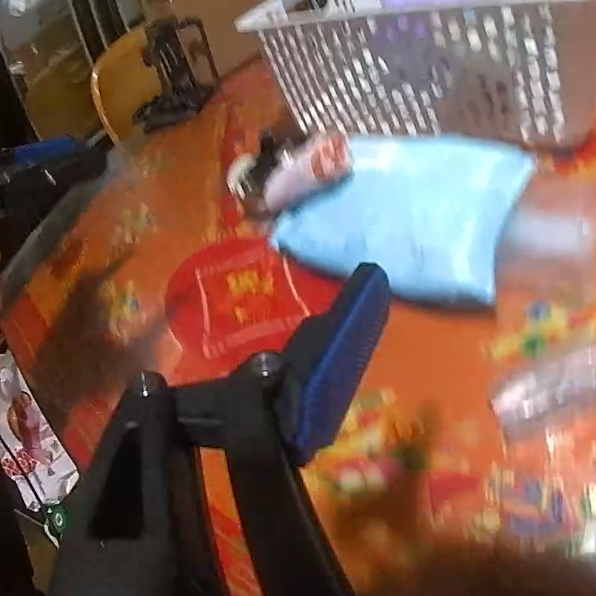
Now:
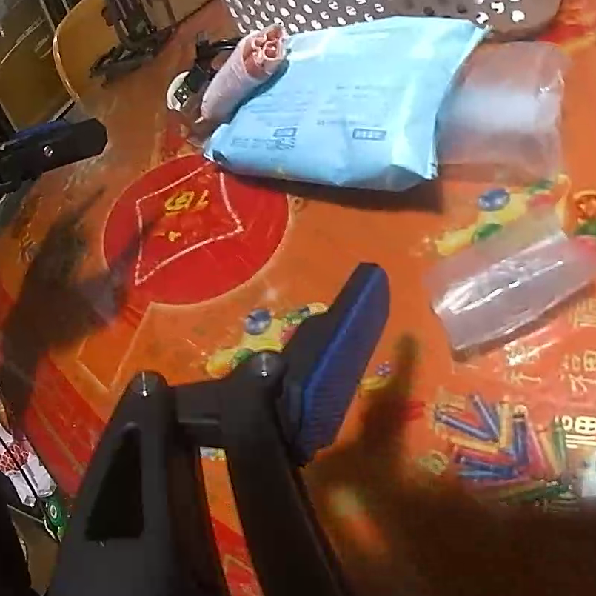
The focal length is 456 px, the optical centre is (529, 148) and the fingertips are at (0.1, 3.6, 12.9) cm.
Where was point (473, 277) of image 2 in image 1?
[522, 379]
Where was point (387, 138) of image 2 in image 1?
[451, 259]
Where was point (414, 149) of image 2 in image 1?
[475, 276]
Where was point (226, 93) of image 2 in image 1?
[293, 192]
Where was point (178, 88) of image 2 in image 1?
[242, 175]
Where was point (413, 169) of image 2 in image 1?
[475, 291]
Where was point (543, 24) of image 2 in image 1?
[581, 140]
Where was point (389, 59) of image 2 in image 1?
[450, 185]
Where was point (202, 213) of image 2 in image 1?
[269, 297]
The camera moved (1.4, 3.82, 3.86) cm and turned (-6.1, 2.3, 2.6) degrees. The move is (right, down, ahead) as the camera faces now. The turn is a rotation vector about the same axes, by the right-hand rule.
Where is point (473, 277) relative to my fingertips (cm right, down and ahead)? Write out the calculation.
Match in image 1: (522, 379)
Lens distortion: too large to triangulate
Depth by eye ~ 15.9 cm
Right of the camera ~ -2.0 cm
Down from the camera ~ 4.7 cm
Offset = (right, down, depth) - fingertips = (-2.0, 4.7, 15.9) - (0.1, 3.6, 12.9) = (-2.1, 1.1, 3.0) cm
Between the fingers? no
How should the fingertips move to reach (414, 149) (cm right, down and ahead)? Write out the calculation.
Match in image 1: (475, 276)
Lens distortion: small
Corrected for the turn = (475, 276) rotated by (6.1, -2.3, -2.6) degrees = (463, 228)
Disparity in y = 228 - 149 = 79 px
Pixels from centre = 228 - 148 = 80 px
Depth = (focal length * move down - pixels from centre * move ahead) / disparity = (456 * 3.82 - 80 * 3.86) / 79 = (1741.92 - 308.8) / 79 = 1433.12 / 79 = 18.1 cm
Right of the camera = (x - centre x) * depth / focal length = (414 - 529) * 18.1 / 456 = -4.6 cm
Down from the camera = (y - centre y) * depth / focal length = (149 - 148) * 18.1 / 456 = 0.0 cm
Offset = (right, down, depth) - fingertips = (-4.6, 0.0, 18.1) - (0.1, 3.6, 12.9) = (-4.7, -3.6, 5.2) cm
Between the fingers? no
